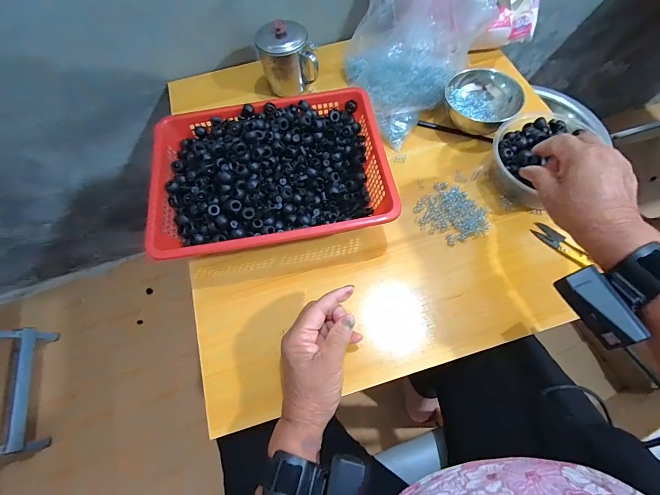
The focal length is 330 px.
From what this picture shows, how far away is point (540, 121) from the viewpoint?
1.497ft

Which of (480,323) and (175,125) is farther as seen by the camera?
(175,125)

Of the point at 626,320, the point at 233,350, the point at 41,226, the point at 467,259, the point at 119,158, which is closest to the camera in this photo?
the point at 626,320

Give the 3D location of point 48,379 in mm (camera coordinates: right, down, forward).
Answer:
(-717, 336, 849)

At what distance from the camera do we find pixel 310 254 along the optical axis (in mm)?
451

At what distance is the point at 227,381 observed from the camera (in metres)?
0.380

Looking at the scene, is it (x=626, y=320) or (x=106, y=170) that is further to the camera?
(x=106, y=170)

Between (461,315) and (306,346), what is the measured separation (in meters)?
0.206

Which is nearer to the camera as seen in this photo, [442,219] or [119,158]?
[442,219]

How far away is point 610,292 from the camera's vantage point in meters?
0.285

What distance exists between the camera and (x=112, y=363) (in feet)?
2.882

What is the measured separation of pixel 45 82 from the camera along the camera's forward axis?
22.95 inches

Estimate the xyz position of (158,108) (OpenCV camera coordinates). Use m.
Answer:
(-0.338, -0.274, 0.657)

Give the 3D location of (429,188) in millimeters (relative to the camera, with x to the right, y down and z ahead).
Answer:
(145, -85, 485)

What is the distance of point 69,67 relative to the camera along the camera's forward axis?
1.927 feet

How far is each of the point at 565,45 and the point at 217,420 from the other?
43.75 inches

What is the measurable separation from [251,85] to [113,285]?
70.7cm

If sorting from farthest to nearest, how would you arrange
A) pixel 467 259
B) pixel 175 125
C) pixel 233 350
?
1. pixel 175 125
2. pixel 467 259
3. pixel 233 350

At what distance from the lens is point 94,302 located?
3.029 ft

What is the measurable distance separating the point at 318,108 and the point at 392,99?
137 millimetres

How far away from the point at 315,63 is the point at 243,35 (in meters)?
0.155

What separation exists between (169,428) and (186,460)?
0.281 feet

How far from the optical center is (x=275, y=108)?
0.472 m
